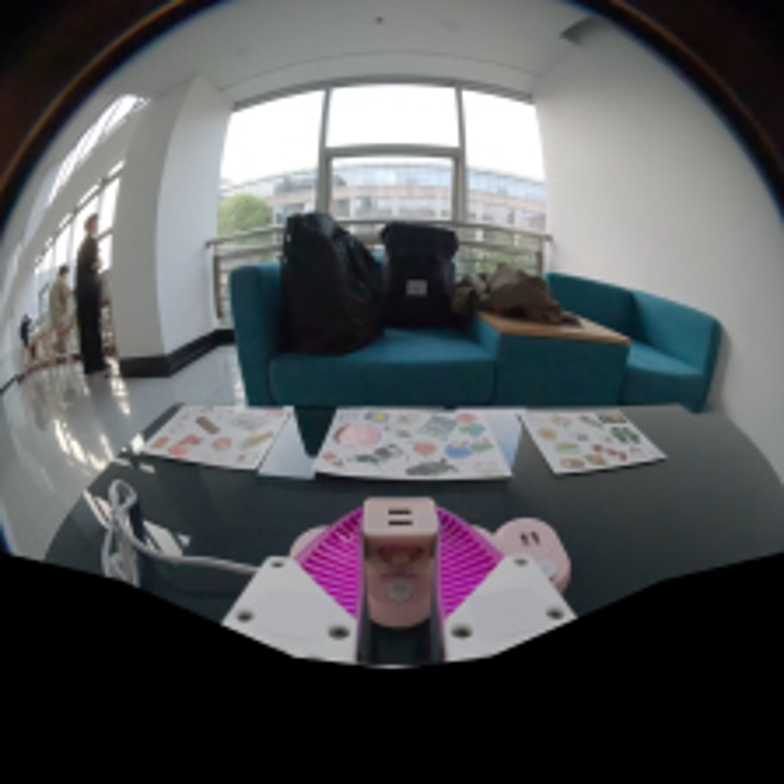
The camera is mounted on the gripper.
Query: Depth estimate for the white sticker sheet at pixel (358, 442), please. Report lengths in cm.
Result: Approx. 36.7cm
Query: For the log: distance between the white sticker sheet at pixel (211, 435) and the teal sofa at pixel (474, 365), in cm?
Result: Approx. 60.6cm
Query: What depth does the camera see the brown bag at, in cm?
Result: Approx. 78.3cm
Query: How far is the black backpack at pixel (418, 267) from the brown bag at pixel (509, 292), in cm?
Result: Approx. 40.0cm
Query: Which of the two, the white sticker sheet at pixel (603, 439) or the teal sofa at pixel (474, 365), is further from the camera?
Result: The teal sofa
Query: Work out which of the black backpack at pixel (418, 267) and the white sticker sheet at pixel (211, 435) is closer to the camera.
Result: The white sticker sheet
